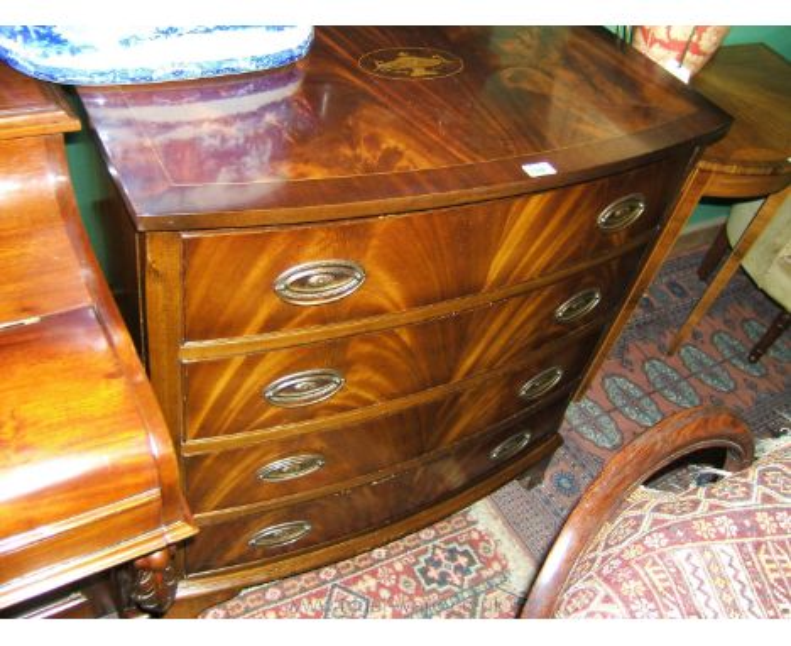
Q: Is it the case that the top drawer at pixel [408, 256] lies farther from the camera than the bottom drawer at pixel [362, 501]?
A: no
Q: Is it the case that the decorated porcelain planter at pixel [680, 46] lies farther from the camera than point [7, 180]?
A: yes
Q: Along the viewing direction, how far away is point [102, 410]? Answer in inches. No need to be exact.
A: roughly 53 in
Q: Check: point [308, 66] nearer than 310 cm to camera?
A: yes
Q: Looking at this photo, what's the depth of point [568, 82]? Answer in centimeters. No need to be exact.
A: roughly 177 cm
